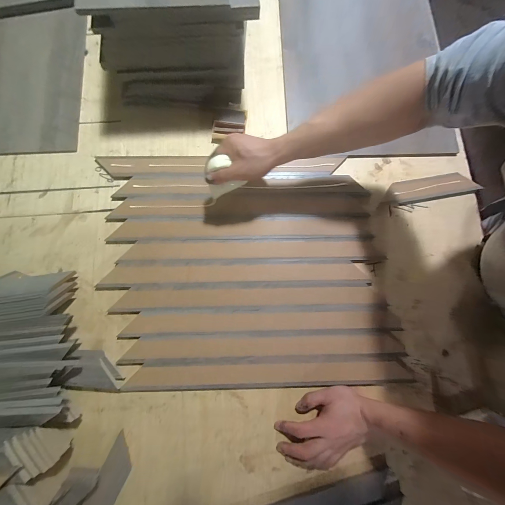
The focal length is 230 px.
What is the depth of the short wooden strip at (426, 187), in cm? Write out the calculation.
Opposite edges: (382, 201), (479, 185)
Real size ≈ 20.4 cm
Size in the image = √((479 - 382)² + (201 - 185)²) = 98 px
Depth = focal length × real size / size in the image = 230 × 20.4 / 98 = 47.9 cm
